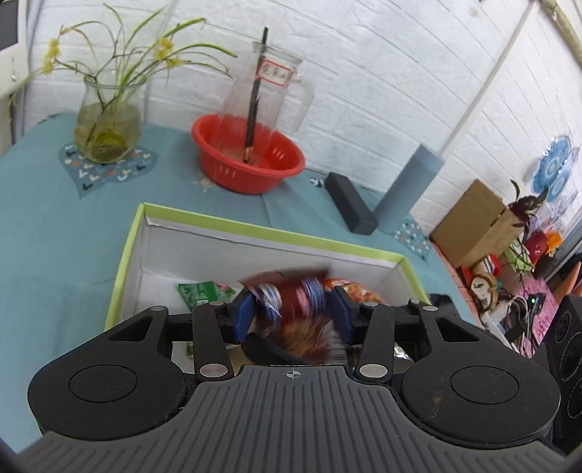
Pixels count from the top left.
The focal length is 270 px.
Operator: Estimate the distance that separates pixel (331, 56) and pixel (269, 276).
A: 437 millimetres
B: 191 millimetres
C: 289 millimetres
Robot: A
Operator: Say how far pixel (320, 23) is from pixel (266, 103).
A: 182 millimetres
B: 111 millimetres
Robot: A
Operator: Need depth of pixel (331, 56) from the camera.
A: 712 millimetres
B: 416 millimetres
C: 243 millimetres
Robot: B
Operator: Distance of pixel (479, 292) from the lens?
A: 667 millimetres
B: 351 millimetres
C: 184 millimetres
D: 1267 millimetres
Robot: A
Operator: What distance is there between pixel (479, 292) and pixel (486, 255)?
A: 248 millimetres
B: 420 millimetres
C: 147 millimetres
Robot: C
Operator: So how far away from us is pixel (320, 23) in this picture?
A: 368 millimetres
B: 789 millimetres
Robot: A
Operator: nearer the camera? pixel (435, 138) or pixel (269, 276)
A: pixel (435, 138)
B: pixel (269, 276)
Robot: B
